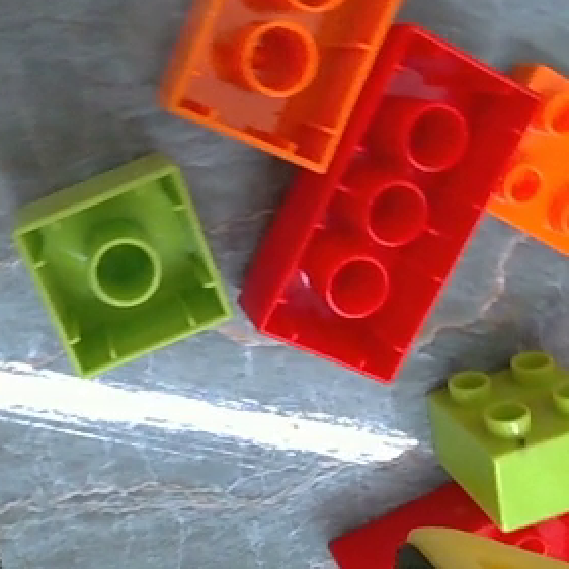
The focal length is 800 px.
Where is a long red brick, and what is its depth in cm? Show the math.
Pixel: (383, 205)
Opposite edges: (305, 348), (466, 56)
Size in the image = √((466 - 305)² + (348 - 56)²) = 333 px
Actual size ≈ 6.3 cm
Distance = focal length · actual size / size in the image = 800 · 6.3 / 333 = 15.1 cm
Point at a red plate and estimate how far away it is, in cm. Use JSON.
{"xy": [434, 511], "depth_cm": 19.2}
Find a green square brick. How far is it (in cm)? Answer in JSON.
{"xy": [124, 264], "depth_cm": 15.2}
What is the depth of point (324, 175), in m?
0.150
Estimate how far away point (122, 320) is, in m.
0.154
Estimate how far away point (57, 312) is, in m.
0.145
